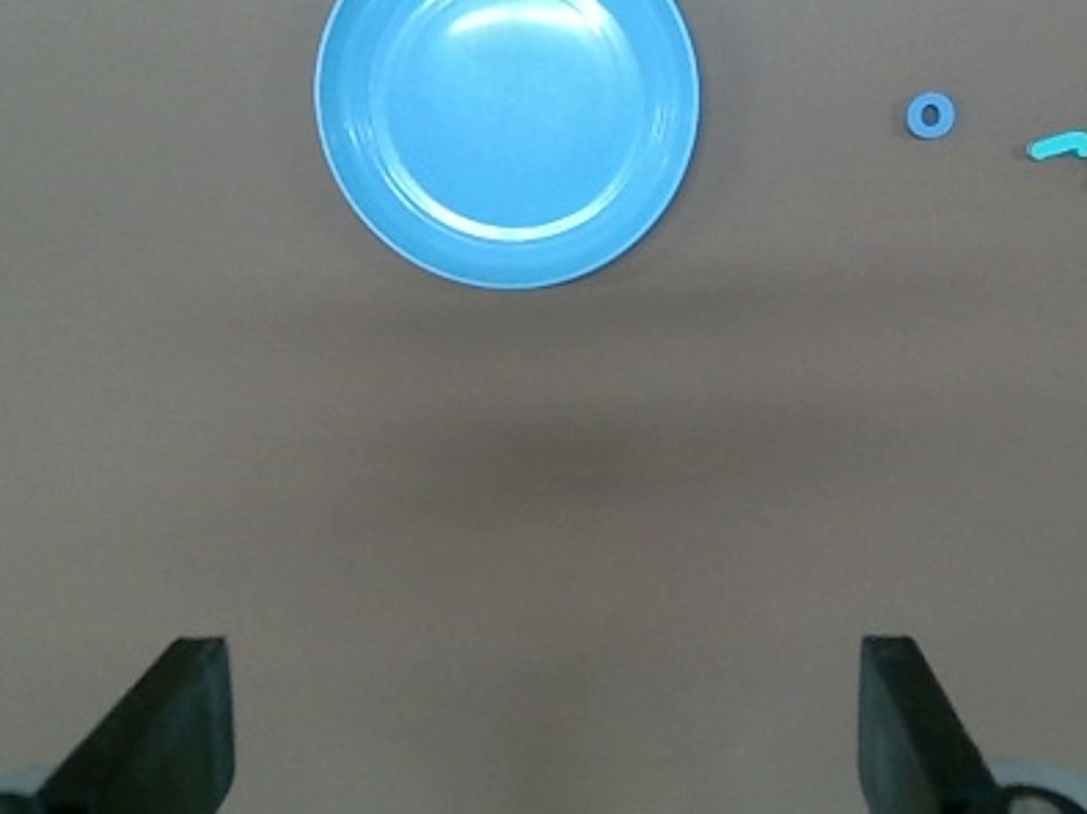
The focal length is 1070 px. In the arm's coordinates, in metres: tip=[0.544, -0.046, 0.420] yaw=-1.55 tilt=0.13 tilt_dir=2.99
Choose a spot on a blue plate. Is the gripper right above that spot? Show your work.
Blue plate: pixel (510, 94)
Where the gripper would land: (613, 209)
Error right in the picture ~ -0.053 m
Error up in the picture ~ 0.061 m
Picture right, in the arm's axes = (cos(yaw), sin(yaw)) = (cos(-1.55), sin(-1.55)) = (0.021, -1.000)
Picture up, in the arm's axes = (-sin(yaw), cos(yaw)) = (1.000, 0.021)
Move = error right * picture right + error up * picture up = -0.053 * (0.021, -1.000) + 0.061 * (1.000, 0.021) = (0.060, 0.054) m
Target = tip + move = (0.544, -0.046) + (0.060, 0.054) = (0.604, 0.008) m
Distance to move = sqrt(0.060**2 + 0.054**2) = 0.081 m
Lined up (within 0.02 m)? 0.081 >= 0.02, so no
